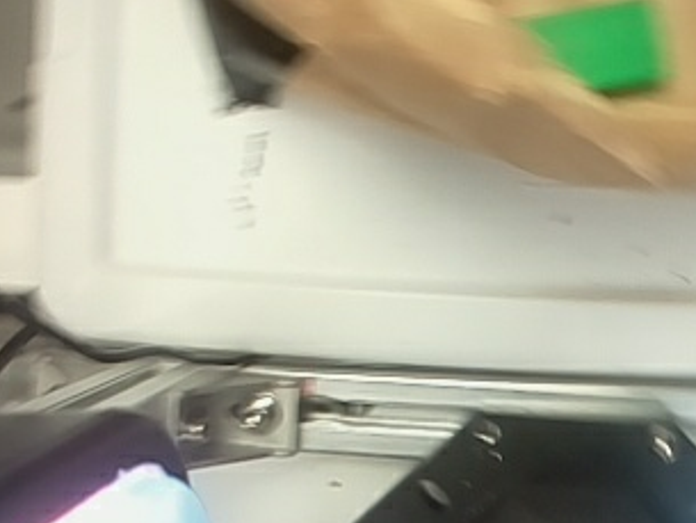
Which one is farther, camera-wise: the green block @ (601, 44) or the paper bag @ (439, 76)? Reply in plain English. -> As for the green block @ (601, 44) and the paper bag @ (439, 76), the farther away is the green block.
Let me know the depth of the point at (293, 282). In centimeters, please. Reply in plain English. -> The point at (293, 282) sits 28.3 cm from the camera.
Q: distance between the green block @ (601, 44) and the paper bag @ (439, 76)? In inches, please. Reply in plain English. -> The paper bag @ (439, 76) lies at a distance from the green block @ (601, 44) of about 4.9 in.
